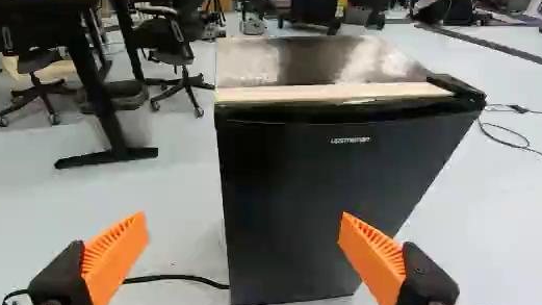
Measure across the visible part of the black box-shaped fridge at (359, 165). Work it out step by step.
Actual size ≈ 45.8 cm
Opposite edges: (219, 174), (449, 160)
Size in pixels = √((449 - 219)² + (174 - 160)²) = 230 px
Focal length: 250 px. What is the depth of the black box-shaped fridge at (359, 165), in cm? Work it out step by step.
Distance from the camera = focal length × actual size / size in pixels = 250 × 45.8 / 230 = 49.8 cm
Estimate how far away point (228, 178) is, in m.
0.475
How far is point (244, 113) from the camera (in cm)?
39.9
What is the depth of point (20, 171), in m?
1.291
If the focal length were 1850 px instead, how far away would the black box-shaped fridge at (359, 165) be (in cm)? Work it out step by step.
Distance from the camera = focal length × actual size / size in pixels = 1850 × 45.8 / 230 = 368.4 cm
